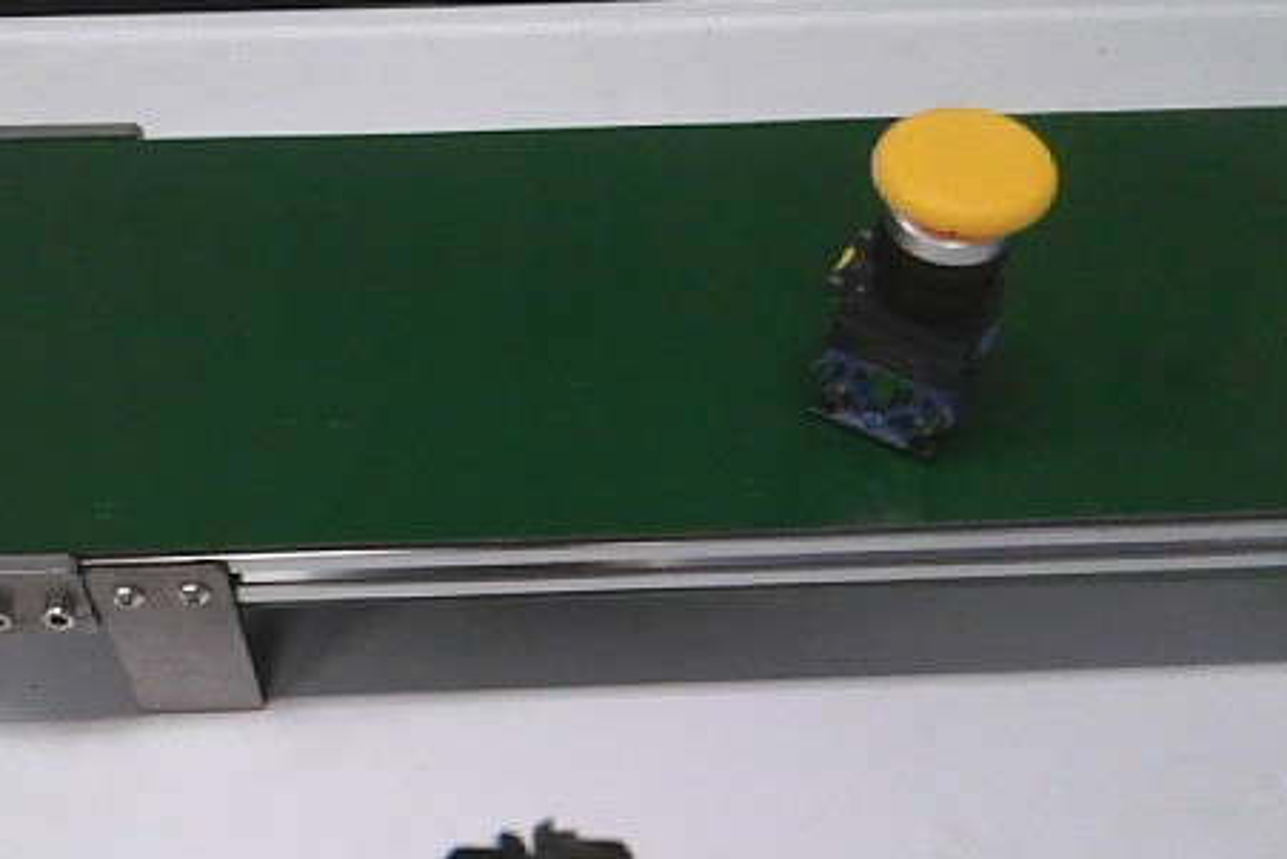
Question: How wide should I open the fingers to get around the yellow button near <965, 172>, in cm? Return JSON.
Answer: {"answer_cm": 3.9}

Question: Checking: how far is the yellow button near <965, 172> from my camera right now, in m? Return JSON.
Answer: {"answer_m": 0.308}

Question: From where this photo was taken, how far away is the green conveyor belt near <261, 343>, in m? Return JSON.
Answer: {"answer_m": 0.367}

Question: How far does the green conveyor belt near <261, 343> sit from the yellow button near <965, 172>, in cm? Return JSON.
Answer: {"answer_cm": 17.8}

